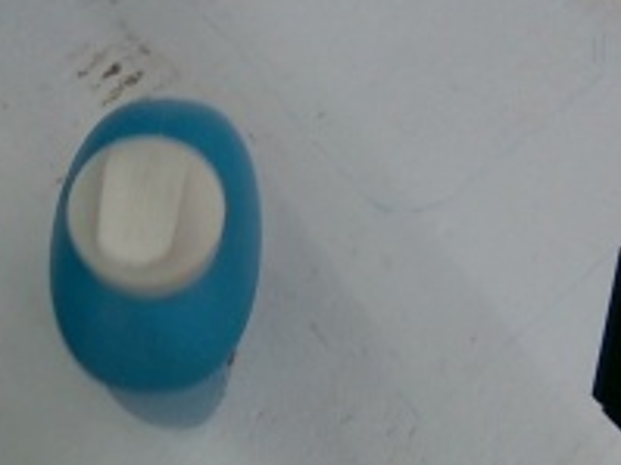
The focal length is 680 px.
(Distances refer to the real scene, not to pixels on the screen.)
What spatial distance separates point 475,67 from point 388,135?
0.07m

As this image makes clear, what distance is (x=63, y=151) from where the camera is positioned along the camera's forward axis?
335mm

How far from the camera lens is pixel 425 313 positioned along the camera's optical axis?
0.34 m

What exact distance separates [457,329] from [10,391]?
0.703 ft

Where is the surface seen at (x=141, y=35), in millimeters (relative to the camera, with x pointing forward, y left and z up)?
(361, 92, 107)

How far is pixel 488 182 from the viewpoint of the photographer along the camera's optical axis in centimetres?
36.8

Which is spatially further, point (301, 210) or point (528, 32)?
point (528, 32)

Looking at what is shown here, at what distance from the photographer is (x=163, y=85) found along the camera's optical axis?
355 mm

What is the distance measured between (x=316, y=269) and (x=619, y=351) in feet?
0.80

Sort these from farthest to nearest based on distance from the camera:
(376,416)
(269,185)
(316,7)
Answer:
(316,7), (269,185), (376,416)

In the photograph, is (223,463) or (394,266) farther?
(394,266)

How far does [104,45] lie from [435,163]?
0.614 ft

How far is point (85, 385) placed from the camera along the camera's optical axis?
30.4 cm

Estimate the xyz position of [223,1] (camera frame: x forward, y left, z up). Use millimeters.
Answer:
(375, 49, 129)

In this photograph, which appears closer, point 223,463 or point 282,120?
point 223,463

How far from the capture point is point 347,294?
0.34 m

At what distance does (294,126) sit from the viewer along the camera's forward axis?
0.36m

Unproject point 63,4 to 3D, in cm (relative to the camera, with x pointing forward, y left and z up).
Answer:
(35.8, 13.5, 12.6)

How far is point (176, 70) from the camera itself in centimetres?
35.9

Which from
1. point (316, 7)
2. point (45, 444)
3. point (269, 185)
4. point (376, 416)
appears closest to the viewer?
point (45, 444)

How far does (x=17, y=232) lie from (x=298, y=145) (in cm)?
15.0

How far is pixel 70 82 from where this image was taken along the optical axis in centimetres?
34.6

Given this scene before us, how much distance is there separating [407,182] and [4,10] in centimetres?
23.6
